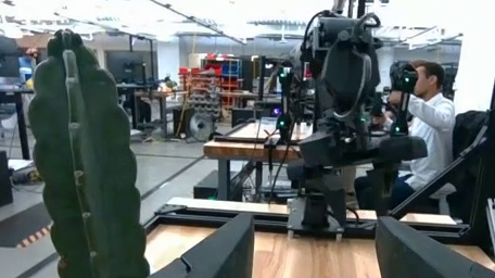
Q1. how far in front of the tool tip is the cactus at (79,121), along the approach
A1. ~0.15 m

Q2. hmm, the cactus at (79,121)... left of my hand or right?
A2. left

